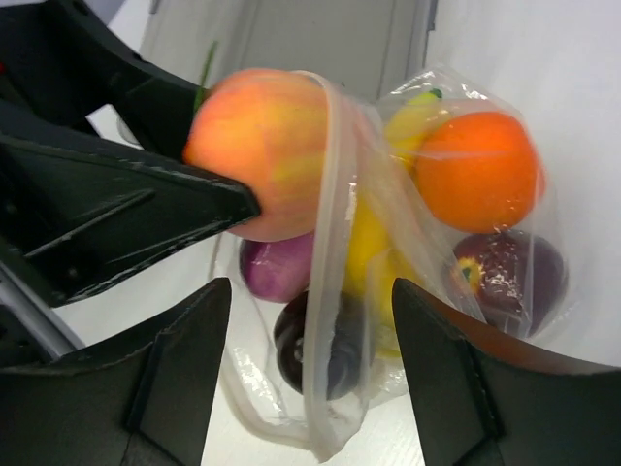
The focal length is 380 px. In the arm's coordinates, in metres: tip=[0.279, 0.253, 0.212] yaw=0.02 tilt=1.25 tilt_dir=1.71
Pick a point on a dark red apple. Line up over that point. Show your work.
Dark red apple: pixel (514, 272)
Spot straight below the gripper: (394, 336)
Gap right in the image ~ 0.088 m
Gap up in the image ~ 0.023 m
Image right, in the arm's axes = (cos(yaw), sin(yaw)) = (cos(0.02), sin(0.02)) = (1.000, 0.020)
Image up, in the arm's axes = (-sin(yaw), cos(yaw)) = (-0.020, 1.000)
Move = gap right * image right + gap up * image up = 0.088 * (1.000, 0.020) + 0.023 * (-0.020, 1.000) = (0.088, 0.025) m
Goal = tip + move = (0.279, 0.253) + (0.088, 0.025) = (0.367, 0.278) m
Length of the move = sqrt(0.088**2 + 0.025**2) = 0.091 m
Lined up to begin with (within 0.02 m)? 0.091 >= 0.02, so no
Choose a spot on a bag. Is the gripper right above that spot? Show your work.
Bag: pixel (419, 162)
Spot straight below the gripper: (394, 336)
Gap right in the image ~ 0.043 m
Gap up in the image ~ 0.093 m
Image right, in the arm's axes = (cos(yaw), sin(yaw)) = (cos(0.02), sin(0.02)) = (1.000, 0.020)
Image up, in the arm's axes = (-sin(yaw), cos(yaw)) = (-0.020, 1.000)
Move = gap right * image right + gap up * image up = 0.043 * (1.000, 0.020) + 0.093 * (-0.020, 1.000) = (0.041, 0.094) m
Goal = tip + move = (0.279, 0.253) + (0.041, 0.094) = (0.320, 0.347) m
Length of the move = sqrt(0.041**2 + 0.094**2) = 0.103 m
Lined up (within 0.02 m)? 0.103 >= 0.02, so no
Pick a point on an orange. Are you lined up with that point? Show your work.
Orange: pixel (479, 180)
Spot straight below the gripper: (394, 336)
Gap right in the image ~ 0.075 m
Gap up in the image ~ 0.073 m
Image right, in the arm's axes = (cos(yaw), sin(yaw)) = (cos(0.02), sin(0.02)) = (1.000, 0.020)
Image up, in the arm's axes = (-sin(yaw), cos(yaw)) = (-0.020, 1.000)
Move = gap right * image right + gap up * image up = 0.075 * (1.000, 0.020) + 0.073 * (-0.020, 1.000) = (0.074, 0.074) m
Goal = tip + move = (0.279, 0.253) + (0.074, 0.074) = (0.353, 0.327) m
Length of the move = sqrt(0.074**2 + 0.074**2) = 0.105 m
Lined up (within 0.02 m)? 0.105 >= 0.02, so no
